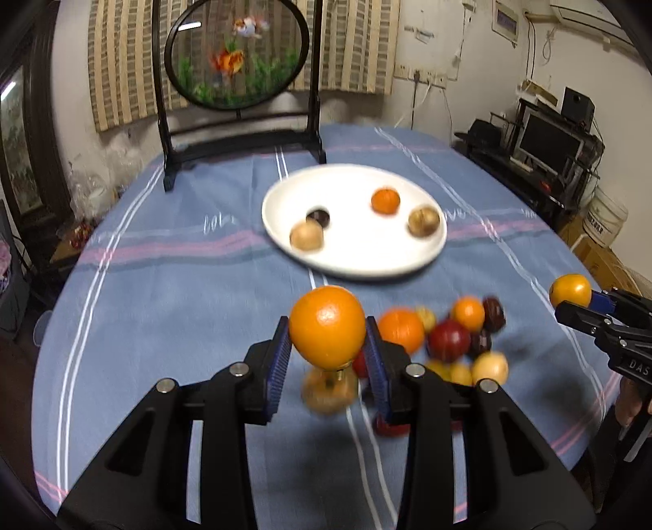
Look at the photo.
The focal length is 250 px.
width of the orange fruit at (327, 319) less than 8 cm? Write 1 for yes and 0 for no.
1
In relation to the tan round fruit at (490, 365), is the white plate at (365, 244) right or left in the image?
Left
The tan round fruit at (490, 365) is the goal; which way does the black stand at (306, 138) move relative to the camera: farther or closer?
Closer
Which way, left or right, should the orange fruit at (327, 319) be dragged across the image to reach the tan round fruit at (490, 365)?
Right
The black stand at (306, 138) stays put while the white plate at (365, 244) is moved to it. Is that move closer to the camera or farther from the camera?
Farther
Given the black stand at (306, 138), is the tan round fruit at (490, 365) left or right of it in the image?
Right
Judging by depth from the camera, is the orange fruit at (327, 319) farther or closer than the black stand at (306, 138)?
Closer
